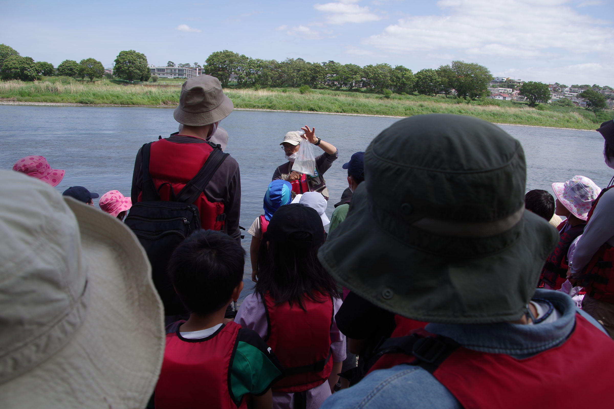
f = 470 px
Q1. Not the length, the width: how wide is the beige bucket hat at pixel [202, 102]? [meters] Reply in plain English.
A1. Around 0.27 meters across.

Q2. Measure the pink sun hat at pixel [39, 170] for me, longest side. [meters] Reply in plain English.
A2. I make the pink sun hat at pixel [39, 170] about 0.30 meters.

Q3. Q: distance between the beige bucket hat at pixel [202, 102] and the pink sun hat at pixel [39, 170]? [meters] Reply in plain English.
A3. 1.33 meters

Q4. Let me know the depth of the pink sun hat at pixel [39, 170]. [meters] Reply in plain English.
A4. Roughly 2.90 meters.

Q5. How wide must the gripper open to fit around the white floral sun hat at pixel [577, 195]? [meters] Reply in plain English.
A5. Roughly 0.24 meters.

Q6. Which has the lower depth value, the white floral sun hat at pixel [577, 195] or the beige bucket hat at pixel [202, 102]? Reply in plain English.
A6. The beige bucket hat is nearer.

